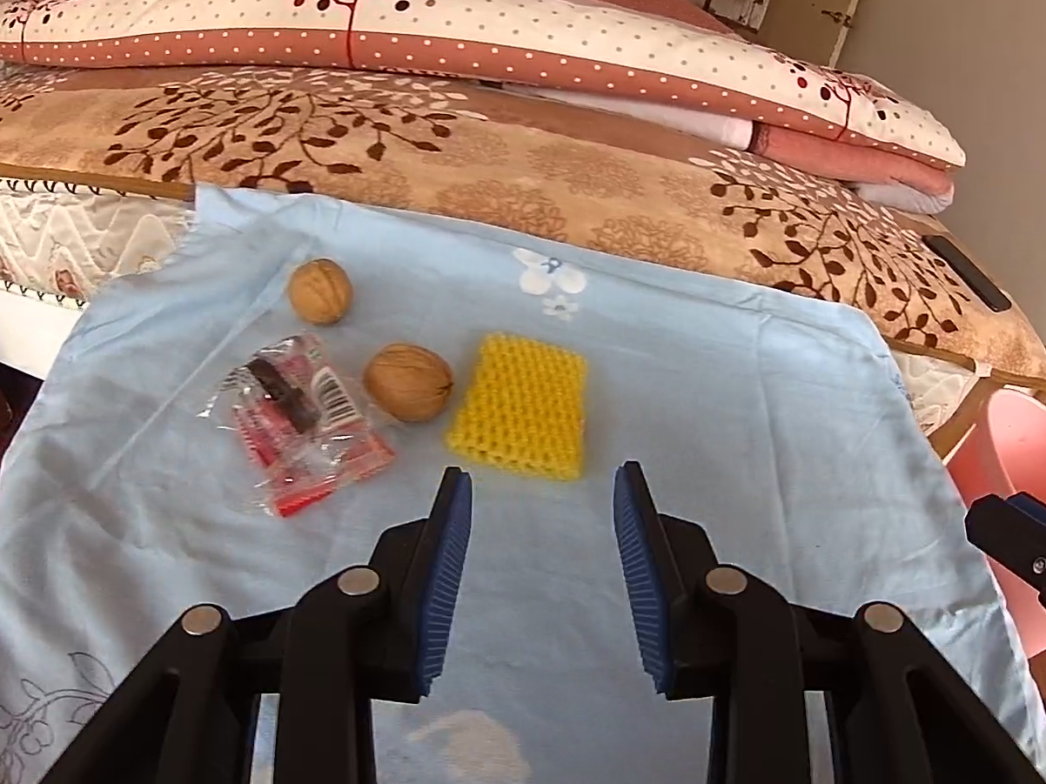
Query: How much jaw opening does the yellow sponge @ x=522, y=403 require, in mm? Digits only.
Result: 54
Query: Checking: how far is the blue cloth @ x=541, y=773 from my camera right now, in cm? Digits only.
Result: 13.1
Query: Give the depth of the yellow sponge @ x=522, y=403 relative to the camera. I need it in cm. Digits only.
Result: 24.0
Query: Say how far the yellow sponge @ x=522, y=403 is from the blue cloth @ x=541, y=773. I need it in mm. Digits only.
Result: 156
